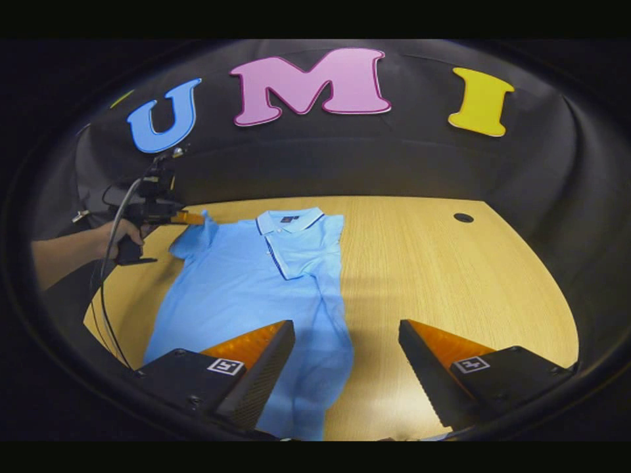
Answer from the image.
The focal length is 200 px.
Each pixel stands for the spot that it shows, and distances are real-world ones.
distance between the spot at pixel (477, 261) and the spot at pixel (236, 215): 25.4 inches
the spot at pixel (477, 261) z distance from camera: 11.4 inches
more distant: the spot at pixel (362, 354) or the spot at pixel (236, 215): the spot at pixel (236, 215)
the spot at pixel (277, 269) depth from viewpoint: 14.1 inches
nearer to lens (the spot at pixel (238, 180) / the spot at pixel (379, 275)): the spot at pixel (379, 275)
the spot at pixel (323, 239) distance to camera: 16.2 inches
